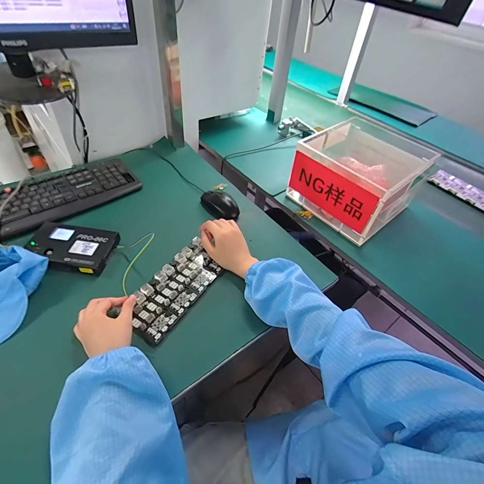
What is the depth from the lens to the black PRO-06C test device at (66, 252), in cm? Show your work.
Edges: (26, 242), (110, 254)
Real size across the line of sight ≈ 17.1 cm
Size in pixels = √((110 - 26)² + (254 - 242)²) = 85 px
Focal length ≈ 280 px
Distance = focal length × real size / size in pixels = 280 × 17.1 / 85 = 56.3 cm
